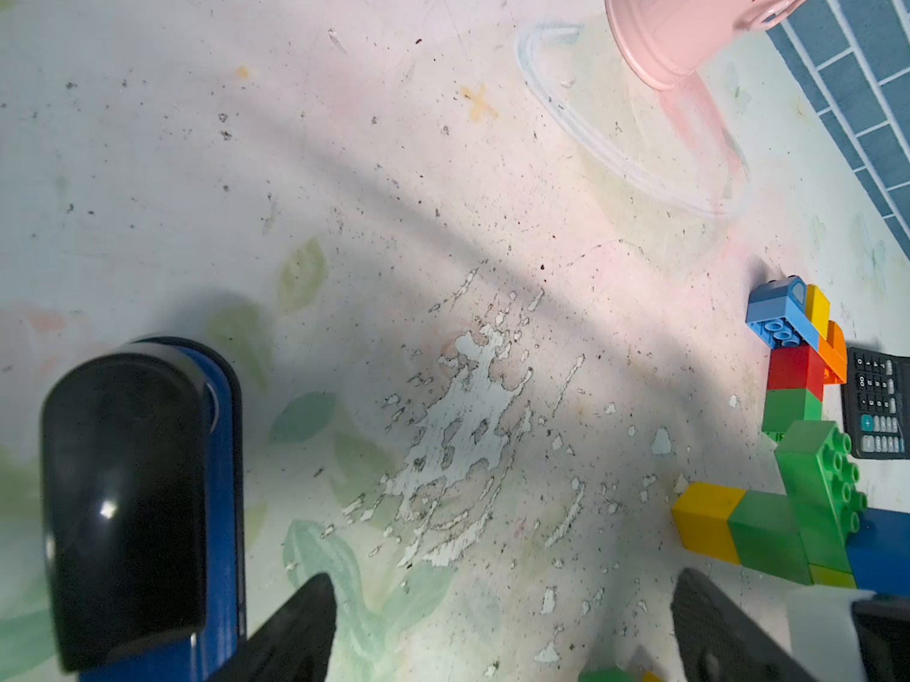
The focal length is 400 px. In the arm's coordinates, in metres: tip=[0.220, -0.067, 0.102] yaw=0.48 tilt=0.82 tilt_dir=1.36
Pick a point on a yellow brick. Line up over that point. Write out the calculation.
Yellow brick: pixel (704, 508)
Where the gripper would land: (381, 501)
Error right in the image ~ 0.203 m
Error up in the image ~ -0.024 m
Image right, in the arm's axes = (cos(yaw), sin(yaw)) = (cos(0.48), sin(0.48)) = (0.887, 0.462)
Image up, in the arm's axes = (-sin(yaw), cos(yaw)) = (-0.462, 0.887)
Move = error right * image right + error up * image up = 0.203 * (0.887, 0.462) + (-0.024) * (-0.462, 0.887) = (0.191, 0.072) m
Target = tip + move = (0.220, -0.067) + (0.191, 0.072) = (0.411, 0.005) m
Length of the move = sqrt(0.191**2 + 0.072**2) = 0.204 m
Lined up to begin with (within 0.02 m)? 0.204 >= 0.02, so no
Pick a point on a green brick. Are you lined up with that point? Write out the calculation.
Green brick: pixel (764, 523)
Where the gripper would land: (381, 501)
Error right in the image ~ 0.202 m
Error up in the image ~ -0.025 m
Image right, in the arm's axes = (cos(yaw), sin(yaw)) = (cos(0.48), sin(0.48)) = (0.887, 0.462)
Image up, in the arm's axes = (-sin(yaw), cos(yaw)) = (-0.462, 0.887)
Move = error right * image right + error up * image up = 0.202 * (0.887, 0.462) + (-0.025) * (-0.462, 0.887) = (0.191, 0.071) m
Target = tip + move = (0.220, -0.067) + (0.191, 0.071) = (0.411, 0.004) m
Length of the move = sqrt(0.191**2 + 0.071**2) = 0.204 m
Lined up (within 0.02 m)? 0.204 >= 0.02, so no
